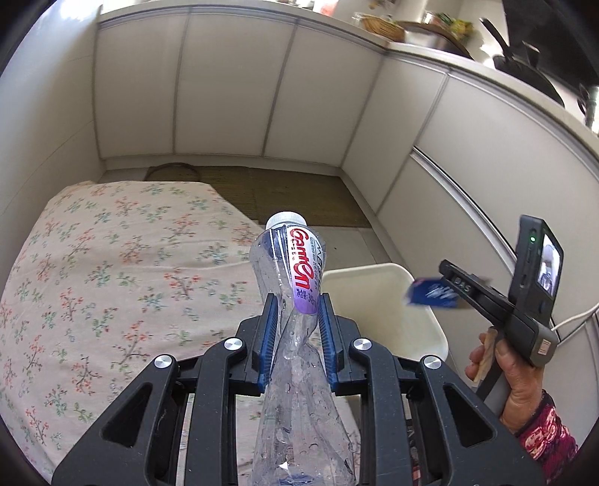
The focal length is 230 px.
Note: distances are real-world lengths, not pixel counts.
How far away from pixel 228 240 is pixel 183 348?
0.198 metres

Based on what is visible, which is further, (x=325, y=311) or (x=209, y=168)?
(x=209, y=168)

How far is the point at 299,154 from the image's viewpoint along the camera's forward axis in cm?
101.1

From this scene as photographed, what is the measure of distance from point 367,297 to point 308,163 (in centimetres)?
79.9

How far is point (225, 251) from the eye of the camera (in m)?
0.358

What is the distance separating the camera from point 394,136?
731 mm

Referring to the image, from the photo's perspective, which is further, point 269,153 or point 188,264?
point 269,153

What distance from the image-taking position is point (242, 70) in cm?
65.7

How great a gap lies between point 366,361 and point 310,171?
1120 mm

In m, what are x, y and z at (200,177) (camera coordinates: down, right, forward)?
(-0.285, -0.418, 0.892)

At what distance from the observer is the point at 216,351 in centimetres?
7.0

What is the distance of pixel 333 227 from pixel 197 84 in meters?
0.777

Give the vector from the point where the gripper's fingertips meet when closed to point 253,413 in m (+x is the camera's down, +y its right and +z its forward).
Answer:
(0.155, -0.051, 0.075)

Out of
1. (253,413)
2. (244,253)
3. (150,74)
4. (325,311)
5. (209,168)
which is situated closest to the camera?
(325,311)

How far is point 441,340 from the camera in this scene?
0.335 metres

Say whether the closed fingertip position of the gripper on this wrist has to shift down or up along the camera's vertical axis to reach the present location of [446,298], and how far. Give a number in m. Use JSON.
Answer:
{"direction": "down", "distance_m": 0.023}

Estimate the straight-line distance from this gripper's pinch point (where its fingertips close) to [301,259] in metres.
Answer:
0.027

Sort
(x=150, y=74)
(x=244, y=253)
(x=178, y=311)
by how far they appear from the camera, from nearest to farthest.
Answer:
(x=178, y=311) → (x=244, y=253) → (x=150, y=74)

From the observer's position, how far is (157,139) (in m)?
0.764

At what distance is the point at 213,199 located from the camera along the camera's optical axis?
424 mm

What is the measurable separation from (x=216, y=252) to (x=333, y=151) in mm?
874

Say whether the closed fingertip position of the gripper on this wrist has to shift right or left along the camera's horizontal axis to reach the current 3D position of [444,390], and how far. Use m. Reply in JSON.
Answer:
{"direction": "right", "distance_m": 0.045}

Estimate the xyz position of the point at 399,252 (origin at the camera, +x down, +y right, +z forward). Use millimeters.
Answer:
(29, 348, 748)

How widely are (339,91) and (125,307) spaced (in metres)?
1.003

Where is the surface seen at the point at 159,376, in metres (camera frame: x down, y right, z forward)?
(0.040, -0.043, 0.053)

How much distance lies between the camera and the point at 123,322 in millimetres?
226
